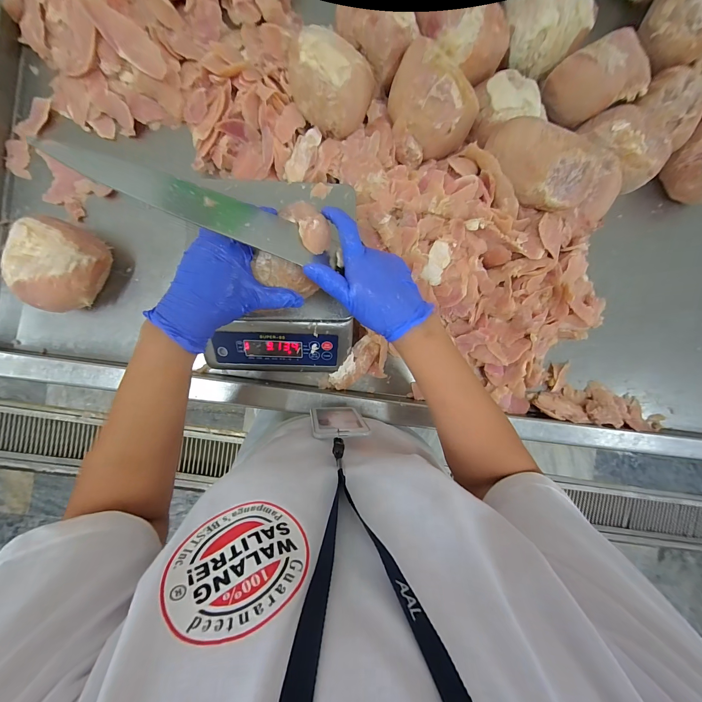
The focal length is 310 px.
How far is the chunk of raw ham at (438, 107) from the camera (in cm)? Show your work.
Edge pixels: (418, 36), (417, 165)
True span ≈ 18.6 cm
Span in the image = √((418 - 417)² + (165 - 36)²) = 129 px
Distance from the camera = focal length · true span / span in the image = 310 · 18.6 / 129 = 44.7 cm
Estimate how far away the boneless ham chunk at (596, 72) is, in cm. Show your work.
Edge pixels: (543, 104), (646, 54)
True span ≈ 18.3 cm
Span in the image = √((646 - 543)² + (104 - 54)²) = 114 px
Distance from the camera = focal length · true span / span in the image = 310 · 18.3 / 114 = 49.8 cm
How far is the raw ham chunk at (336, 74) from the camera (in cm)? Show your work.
Edge pixels: (331, 29), (331, 136)
True span ≈ 15.3 cm
Span in the image = 136 - 29 = 107 px
Distance from the camera = focal length · true span / span in the image = 310 · 15.3 / 107 = 44.3 cm
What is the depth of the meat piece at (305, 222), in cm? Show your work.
Edge pixels: (290, 204), (327, 251)
True span ≈ 6.2 cm
Span in the image = √((327 - 290)² + (251 - 204)²) = 60 px
Distance from the camera = focal length · true span / span in the image = 310 · 6.2 / 60 = 32.0 cm
